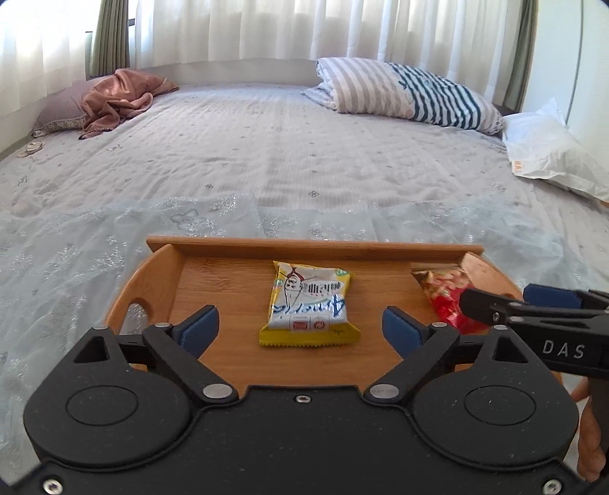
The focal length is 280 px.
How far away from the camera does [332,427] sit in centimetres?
4.9

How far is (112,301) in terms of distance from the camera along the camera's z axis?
0.202 m

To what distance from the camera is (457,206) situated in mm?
375

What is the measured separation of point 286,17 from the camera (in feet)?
3.496

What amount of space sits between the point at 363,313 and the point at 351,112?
2.713ft

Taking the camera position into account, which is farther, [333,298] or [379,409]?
[333,298]

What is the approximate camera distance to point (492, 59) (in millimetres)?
1144

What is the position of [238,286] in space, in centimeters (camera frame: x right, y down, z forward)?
(-5.6, 4.0, 24.0)

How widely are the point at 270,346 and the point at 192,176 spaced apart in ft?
1.039

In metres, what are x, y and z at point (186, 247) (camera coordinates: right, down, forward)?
(-0.112, 0.007, 0.256)

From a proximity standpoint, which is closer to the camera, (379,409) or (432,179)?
(379,409)

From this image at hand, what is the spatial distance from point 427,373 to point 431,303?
0.181 m

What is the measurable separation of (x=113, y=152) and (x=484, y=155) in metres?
1.027

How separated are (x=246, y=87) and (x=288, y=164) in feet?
3.023

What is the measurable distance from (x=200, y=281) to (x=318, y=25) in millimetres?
1386

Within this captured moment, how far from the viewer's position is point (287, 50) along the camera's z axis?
117.7 cm

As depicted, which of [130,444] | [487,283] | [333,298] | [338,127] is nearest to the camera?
[130,444]

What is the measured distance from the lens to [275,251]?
10.40 inches

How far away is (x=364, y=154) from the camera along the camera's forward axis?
561 mm

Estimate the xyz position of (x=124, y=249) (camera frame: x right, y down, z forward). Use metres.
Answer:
(-0.186, 0.010, 0.254)

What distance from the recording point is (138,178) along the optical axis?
403 mm

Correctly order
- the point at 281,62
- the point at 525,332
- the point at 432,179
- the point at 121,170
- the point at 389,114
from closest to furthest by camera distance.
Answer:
the point at 525,332
the point at 121,170
the point at 432,179
the point at 389,114
the point at 281,62

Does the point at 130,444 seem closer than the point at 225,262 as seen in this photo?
Yes
